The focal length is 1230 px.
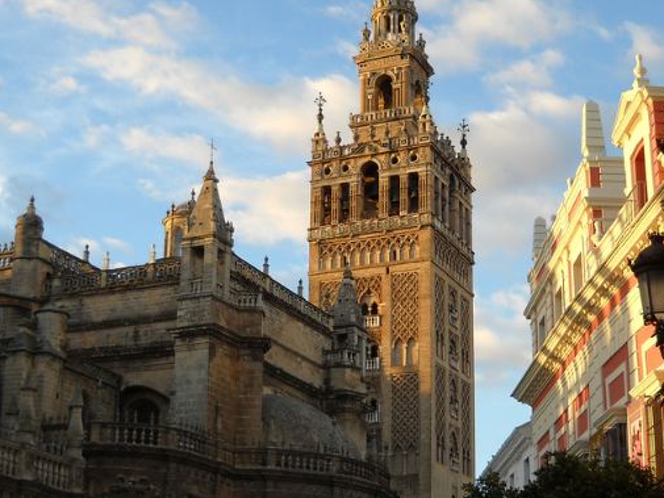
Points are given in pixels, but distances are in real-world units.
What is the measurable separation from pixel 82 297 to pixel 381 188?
82.1 feet

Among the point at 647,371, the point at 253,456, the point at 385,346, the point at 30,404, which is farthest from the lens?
the point at 385,346

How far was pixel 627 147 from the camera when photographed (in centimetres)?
2487

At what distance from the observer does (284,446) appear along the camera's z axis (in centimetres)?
4471

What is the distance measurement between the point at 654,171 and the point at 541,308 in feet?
39.6

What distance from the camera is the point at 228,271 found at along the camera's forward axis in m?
44.6

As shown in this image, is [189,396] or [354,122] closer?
[189,396]

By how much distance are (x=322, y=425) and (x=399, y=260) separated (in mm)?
21828

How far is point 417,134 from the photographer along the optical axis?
230ft

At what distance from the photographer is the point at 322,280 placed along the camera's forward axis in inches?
2711

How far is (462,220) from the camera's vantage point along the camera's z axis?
72.8m

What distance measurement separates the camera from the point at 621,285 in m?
24.2

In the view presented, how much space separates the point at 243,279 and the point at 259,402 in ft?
18.1

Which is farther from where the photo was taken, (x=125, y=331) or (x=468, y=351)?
(x=468, y=351)

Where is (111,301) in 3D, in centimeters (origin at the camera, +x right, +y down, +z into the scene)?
(-851, 204, 4757)

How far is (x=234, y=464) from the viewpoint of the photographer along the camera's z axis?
42961 mm

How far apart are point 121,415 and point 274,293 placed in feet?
30.2

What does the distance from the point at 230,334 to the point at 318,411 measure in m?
6.17

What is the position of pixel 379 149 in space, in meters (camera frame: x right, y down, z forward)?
(2.72, -5.71, 70.56)

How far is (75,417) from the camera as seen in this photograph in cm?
3610

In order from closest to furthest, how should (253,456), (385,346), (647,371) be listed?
(647,371), (253,456), (385,346)

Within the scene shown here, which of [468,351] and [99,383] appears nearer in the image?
[99,383]

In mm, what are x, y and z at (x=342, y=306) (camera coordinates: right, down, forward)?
(489, 2685, 56916)
